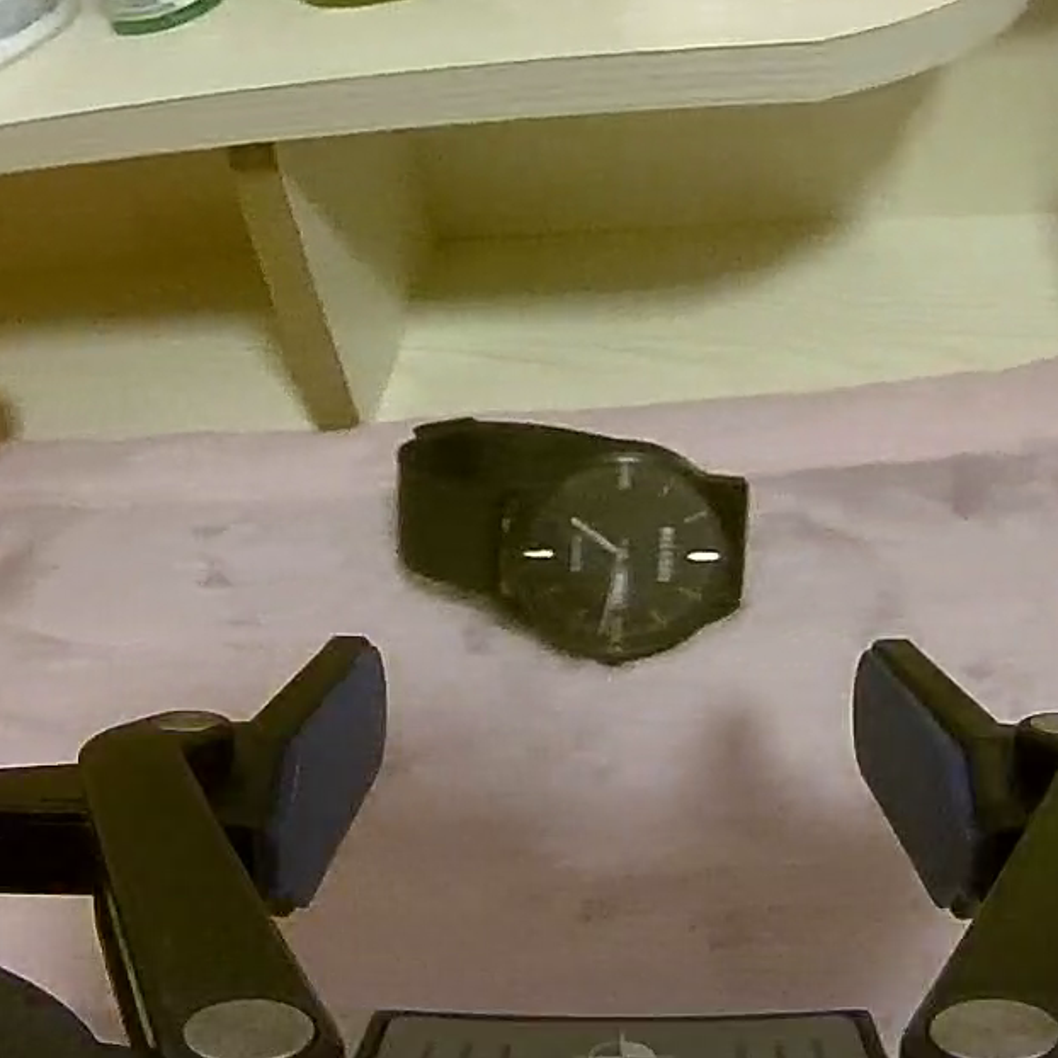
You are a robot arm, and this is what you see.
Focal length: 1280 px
The object referred to as the black watch seen at x=616, y=555 is roughly 7.0 centimetres long.
The breadth of the black watch seen at x=616, y=555 is about 4.2 centimetres.
Going straight from the black watch seen at x=616, y=555 to the mauve towel seen at x=965, y=546 covers 7.2 centimetres.
